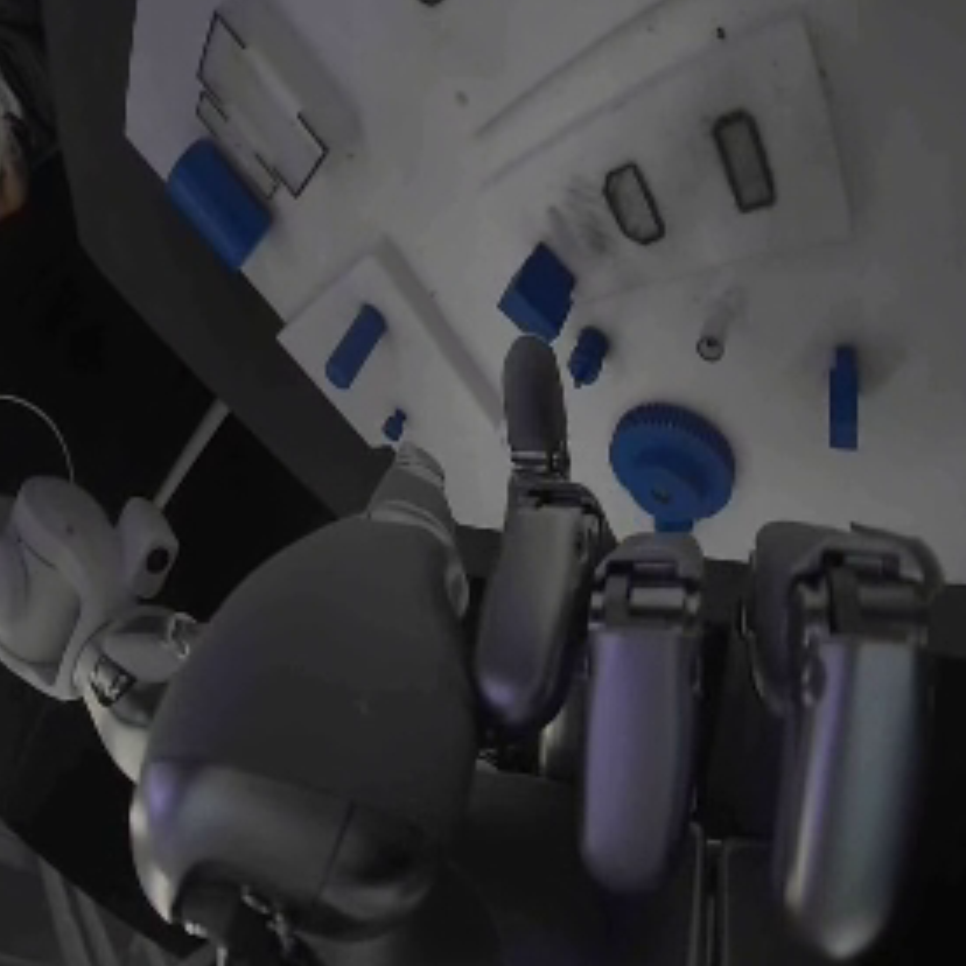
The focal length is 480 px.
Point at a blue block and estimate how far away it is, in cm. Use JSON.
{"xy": [225, 211], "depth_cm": 22.8}
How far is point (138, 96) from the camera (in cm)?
22.1
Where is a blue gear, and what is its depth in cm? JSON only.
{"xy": [673, 463], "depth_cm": 20.0}
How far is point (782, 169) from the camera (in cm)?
9.9
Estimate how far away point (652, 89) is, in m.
0.106
